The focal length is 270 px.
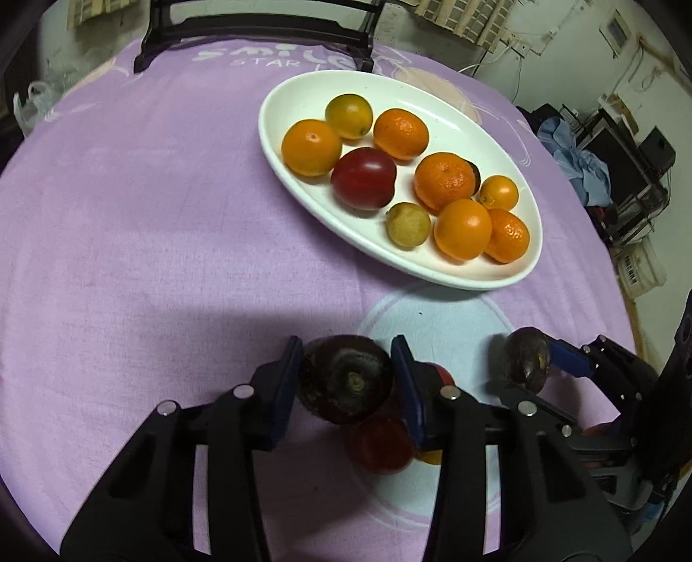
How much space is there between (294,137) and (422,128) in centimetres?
10.5

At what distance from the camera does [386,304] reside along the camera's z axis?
147 mm

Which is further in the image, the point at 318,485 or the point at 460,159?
the point at 460,159

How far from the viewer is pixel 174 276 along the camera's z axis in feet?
0.383

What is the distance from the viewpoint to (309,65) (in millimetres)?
249

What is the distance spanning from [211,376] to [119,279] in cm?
7.4

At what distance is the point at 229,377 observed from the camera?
4.18 inches

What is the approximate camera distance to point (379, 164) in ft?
0.443

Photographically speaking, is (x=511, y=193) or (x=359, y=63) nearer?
(x=511, y=193)

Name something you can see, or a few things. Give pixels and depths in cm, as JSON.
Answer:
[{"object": "dark purple-brown fruit", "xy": [346, 383], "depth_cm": 10.2}]

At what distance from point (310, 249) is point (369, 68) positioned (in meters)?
0.318

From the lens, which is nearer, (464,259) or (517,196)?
(464,259)

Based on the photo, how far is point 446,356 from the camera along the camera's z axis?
0.472 feet

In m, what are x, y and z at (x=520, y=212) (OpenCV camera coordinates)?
(0.163, -0.058, 0.205)

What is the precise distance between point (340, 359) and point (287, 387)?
0.026 metres

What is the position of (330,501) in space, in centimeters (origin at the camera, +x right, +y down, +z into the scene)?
(-0.7, 10.7, 9.1)

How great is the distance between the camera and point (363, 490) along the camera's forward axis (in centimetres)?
9.8

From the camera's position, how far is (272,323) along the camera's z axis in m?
0.124
